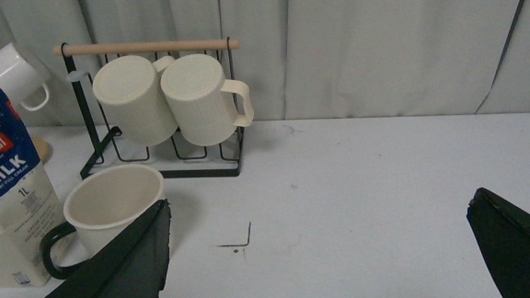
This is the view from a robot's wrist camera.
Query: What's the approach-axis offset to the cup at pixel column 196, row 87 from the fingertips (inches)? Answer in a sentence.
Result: Measured along the approach axis, the fingertips are short of the cup at pixel column 196, row 87 by 12.3 in.
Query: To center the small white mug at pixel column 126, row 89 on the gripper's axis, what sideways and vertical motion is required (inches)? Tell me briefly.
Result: You'd move 7.2 in left and 4.5 in down.
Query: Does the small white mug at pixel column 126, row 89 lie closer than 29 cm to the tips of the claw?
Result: Nope
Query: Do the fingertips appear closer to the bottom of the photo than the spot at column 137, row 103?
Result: Yep.
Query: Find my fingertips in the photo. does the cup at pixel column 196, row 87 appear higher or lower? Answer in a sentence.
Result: The cup at pixel column 196, row 87 is higher in the photo.
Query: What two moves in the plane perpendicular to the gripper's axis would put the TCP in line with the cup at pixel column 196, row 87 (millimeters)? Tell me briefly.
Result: It's 101 mm left and 112 mm down.
